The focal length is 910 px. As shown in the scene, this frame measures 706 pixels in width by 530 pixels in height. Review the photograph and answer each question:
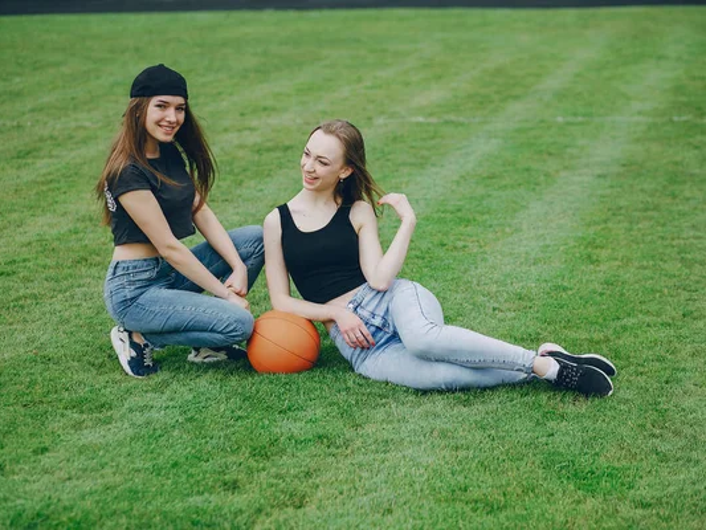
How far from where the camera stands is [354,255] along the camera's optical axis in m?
5.69

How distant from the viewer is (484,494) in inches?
166

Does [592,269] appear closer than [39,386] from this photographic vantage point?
No

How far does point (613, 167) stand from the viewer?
10830mm

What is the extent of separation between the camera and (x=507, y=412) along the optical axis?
5000 mm

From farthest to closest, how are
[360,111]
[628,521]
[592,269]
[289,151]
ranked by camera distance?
[360,111] → [289,151] → [592,269] → [628,521]

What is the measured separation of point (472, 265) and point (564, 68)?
1116cm

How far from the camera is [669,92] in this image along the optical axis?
1525cm

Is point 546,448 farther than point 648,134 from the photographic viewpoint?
No

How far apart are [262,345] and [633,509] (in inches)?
94.2

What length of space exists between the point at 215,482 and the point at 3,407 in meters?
1.53

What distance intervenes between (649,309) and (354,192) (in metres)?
2.46

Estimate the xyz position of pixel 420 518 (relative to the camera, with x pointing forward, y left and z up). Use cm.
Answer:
(403, -30, -112)

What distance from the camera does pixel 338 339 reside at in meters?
5.65

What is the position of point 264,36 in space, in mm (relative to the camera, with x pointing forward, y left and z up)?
(21521, 2091, 5384)

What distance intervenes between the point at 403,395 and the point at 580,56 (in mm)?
15343

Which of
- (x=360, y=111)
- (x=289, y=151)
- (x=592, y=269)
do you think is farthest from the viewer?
(x=360, y=111)

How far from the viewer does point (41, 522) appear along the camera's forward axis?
3.97m

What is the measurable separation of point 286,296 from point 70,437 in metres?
1.61

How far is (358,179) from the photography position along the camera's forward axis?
5.73m

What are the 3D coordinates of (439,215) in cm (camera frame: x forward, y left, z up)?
(915, -86, 50)

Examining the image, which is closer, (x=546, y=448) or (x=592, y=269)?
(x=546, y=448)

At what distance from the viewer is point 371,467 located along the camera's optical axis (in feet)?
14.7
